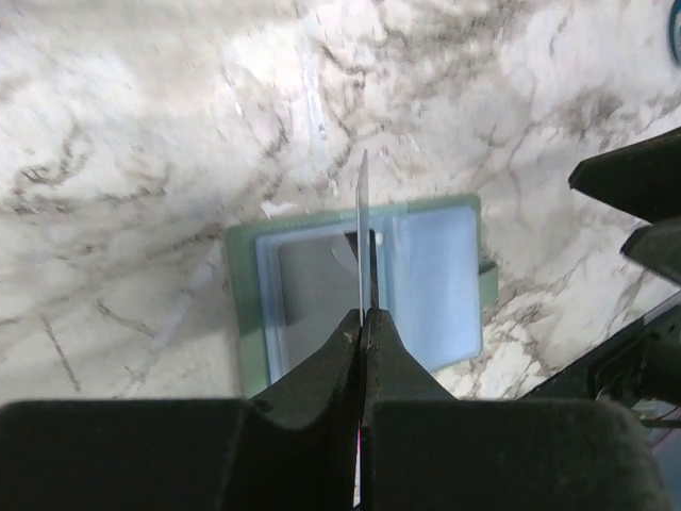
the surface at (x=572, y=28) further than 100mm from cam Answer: yes
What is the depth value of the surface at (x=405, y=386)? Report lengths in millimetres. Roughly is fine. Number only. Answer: 82
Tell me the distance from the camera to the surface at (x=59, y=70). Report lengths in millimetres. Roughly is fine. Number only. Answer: 167
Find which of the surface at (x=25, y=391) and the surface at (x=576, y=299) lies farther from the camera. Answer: surface at (x=576, y=299)
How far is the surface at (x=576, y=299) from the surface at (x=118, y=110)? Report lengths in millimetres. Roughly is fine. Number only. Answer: 343
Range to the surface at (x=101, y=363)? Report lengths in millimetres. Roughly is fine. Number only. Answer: 185
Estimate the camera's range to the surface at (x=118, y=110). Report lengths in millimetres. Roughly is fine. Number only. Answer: 178
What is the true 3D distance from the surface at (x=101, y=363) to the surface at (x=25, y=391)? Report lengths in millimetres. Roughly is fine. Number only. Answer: 24
